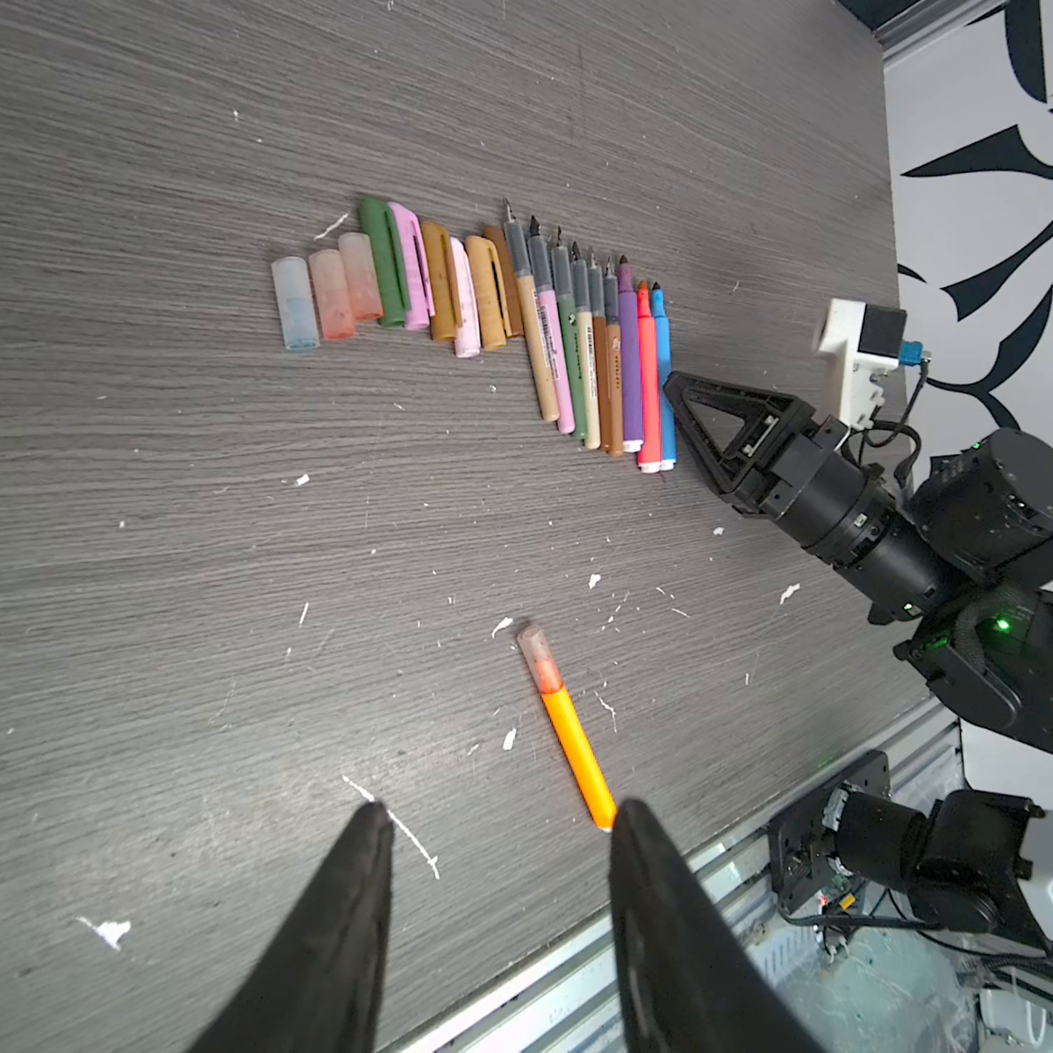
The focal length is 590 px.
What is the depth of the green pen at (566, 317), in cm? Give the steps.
Physical span ~ 12.6 cm
Edge pixels: (557, 231), (580, 442)
Apparent span = sqrt((580 - 557)**2 + (442 - 231)**2) = 212 px
Distance = focal length * physical span / apparent span = 590 * 12.6 / 212 = 35.1 cm
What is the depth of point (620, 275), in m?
0.40
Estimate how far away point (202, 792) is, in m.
0.24
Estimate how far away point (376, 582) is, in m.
0.29
